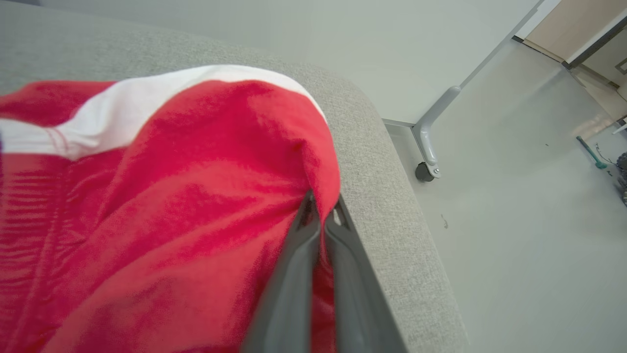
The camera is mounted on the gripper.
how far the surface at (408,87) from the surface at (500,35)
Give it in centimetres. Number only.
24.2
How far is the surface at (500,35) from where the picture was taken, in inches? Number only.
23.1
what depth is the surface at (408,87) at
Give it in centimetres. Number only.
66.1
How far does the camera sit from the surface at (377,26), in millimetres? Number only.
508
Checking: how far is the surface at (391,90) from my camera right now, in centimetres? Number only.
65.8
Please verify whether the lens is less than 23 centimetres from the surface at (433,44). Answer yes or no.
No.
